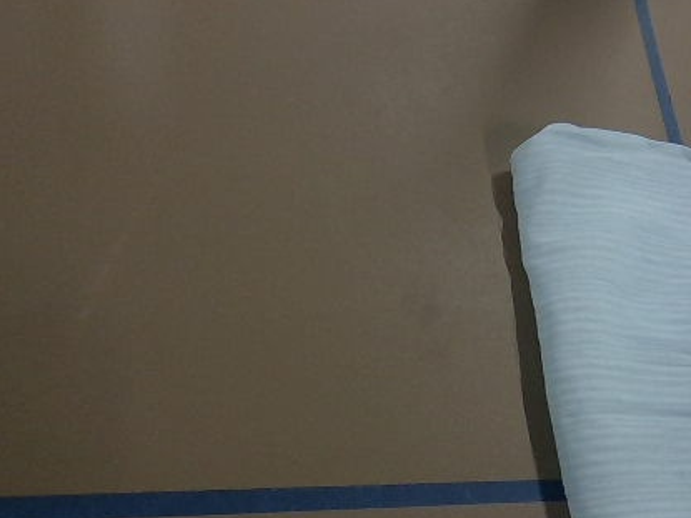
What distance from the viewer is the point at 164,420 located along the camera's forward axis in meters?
0.327

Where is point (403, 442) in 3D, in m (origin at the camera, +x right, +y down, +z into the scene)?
(0.026, 0.083, 0.346)

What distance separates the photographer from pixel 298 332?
0.357 metres

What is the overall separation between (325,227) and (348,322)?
5.1 cm

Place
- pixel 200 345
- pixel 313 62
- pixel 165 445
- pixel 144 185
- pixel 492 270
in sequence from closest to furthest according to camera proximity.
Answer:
pixel 165 445 → pixel 200 345 → pixel 144 185 → pixel 492 270 → pixel 313 62

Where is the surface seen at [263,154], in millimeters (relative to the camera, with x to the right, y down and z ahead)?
(-41, -53, 395)

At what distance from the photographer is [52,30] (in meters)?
0.397

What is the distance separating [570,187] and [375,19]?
5.88 inches

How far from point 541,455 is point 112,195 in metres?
0.235

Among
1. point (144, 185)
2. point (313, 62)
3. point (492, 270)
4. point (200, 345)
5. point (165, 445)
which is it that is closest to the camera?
point (165, 445)

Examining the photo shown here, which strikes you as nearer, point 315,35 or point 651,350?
point 651,350

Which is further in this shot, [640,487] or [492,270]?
[492,270]

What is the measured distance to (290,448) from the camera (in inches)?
13.13

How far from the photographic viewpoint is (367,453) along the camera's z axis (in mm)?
340

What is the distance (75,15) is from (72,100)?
5.1cm

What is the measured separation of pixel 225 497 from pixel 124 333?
0.082 m

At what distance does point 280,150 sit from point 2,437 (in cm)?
18.3

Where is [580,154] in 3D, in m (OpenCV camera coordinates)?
(0.128, -0.057, 0.418)

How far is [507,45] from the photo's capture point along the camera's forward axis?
468mm

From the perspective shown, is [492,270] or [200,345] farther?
[492,270]

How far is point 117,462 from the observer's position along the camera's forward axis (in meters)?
0.316

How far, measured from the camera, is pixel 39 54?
1.278 ft

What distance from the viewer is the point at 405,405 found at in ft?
1.162
